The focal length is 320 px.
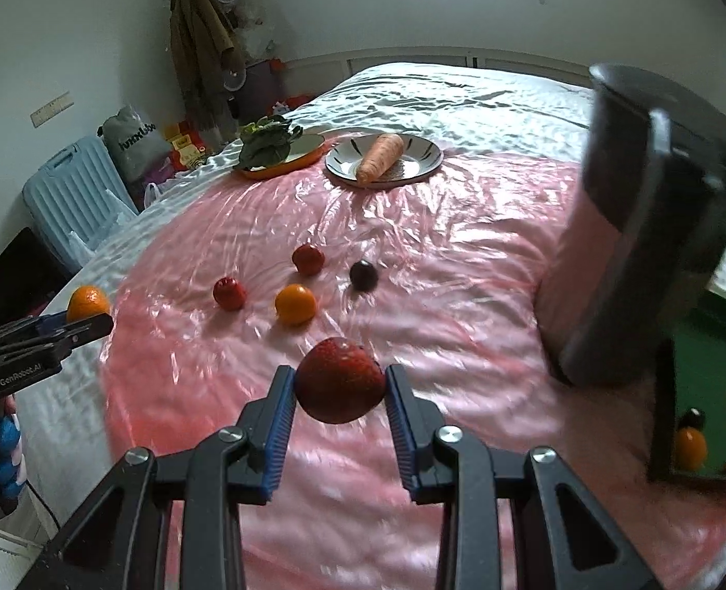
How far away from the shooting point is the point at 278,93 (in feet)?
6.147

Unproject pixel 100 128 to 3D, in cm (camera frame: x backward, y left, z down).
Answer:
(-101.0, 128.1, -82.7)

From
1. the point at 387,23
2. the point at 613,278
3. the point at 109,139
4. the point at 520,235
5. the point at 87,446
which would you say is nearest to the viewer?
the point at 613,278

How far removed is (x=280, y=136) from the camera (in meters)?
0.519

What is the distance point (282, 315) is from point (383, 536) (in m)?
0.206

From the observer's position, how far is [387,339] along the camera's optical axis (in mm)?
260

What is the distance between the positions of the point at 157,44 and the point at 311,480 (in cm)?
215.1

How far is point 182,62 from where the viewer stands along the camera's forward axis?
117.8 centimetres

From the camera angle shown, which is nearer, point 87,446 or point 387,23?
point 87,446

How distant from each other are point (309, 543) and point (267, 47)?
243.0cm

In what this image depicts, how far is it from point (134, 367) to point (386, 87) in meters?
0.982

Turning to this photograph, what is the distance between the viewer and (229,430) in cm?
7.6

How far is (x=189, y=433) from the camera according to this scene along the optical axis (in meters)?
0.205

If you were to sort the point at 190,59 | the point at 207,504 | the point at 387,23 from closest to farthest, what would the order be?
1. the point at 207,504
2. the point at 190,59
3. the point at 387,23

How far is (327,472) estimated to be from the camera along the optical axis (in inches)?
7.17

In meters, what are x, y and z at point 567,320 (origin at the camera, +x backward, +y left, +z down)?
(-0.218, -0.165, 0.021)

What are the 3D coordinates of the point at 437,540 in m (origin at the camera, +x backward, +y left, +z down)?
(-0.144, -0.047, 0.144)

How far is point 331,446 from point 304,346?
0.099 meters

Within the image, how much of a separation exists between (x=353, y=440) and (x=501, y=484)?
0.149 metres

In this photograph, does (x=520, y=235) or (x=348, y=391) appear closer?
(x=348, y=391)

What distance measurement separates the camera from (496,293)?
0.284 metres

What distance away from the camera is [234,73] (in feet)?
4.796
